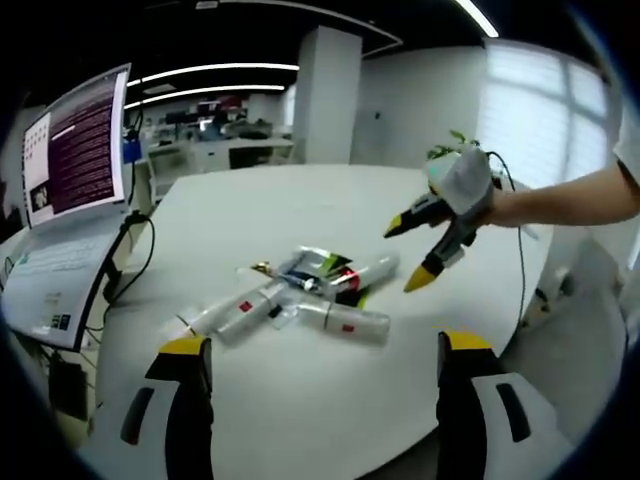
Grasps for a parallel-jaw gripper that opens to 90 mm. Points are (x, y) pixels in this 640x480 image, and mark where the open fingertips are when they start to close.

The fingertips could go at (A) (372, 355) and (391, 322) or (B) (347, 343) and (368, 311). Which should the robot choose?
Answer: B

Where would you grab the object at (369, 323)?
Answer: [[314, 339], [342, 302]]

